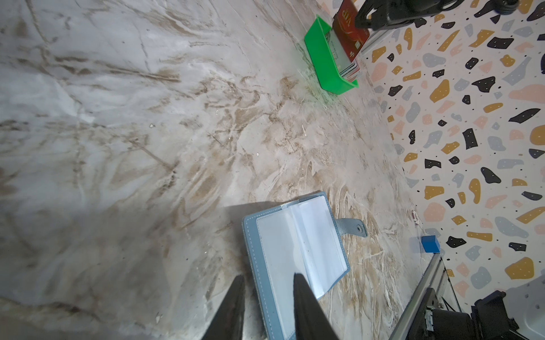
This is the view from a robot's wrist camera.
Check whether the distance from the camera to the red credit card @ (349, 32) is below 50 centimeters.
yep
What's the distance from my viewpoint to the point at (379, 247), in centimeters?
34.3 centimeters
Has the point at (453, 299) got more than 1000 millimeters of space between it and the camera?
nope
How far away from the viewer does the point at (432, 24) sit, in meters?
0.607 meters
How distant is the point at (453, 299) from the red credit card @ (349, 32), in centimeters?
72.6 centimeters
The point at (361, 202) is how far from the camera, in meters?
0.346 meters
